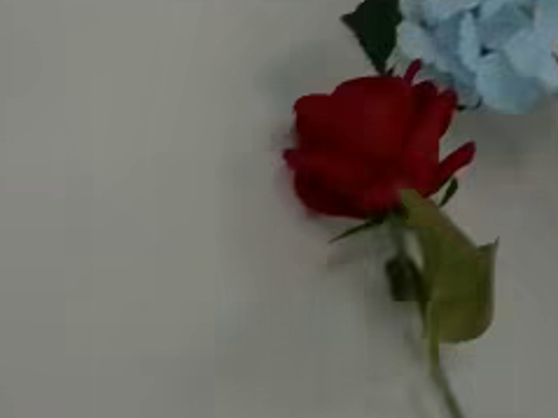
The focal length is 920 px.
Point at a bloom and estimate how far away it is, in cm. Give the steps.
Position in the image: (358, 148)
Endpoints: (296, 172), (452, 117)
Size in the image = √((452 - 296)² + (172 - 117)²) = 165 px
True size ≈ 7.7 cm
Depth = focal length · true size / size in the image = 920 · 7.7 / 165 = 42.9 cm
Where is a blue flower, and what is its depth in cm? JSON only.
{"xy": [498, 3], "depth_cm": 46.0}
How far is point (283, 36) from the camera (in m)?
0.465
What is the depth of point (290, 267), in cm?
41.9
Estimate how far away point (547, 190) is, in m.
0.524
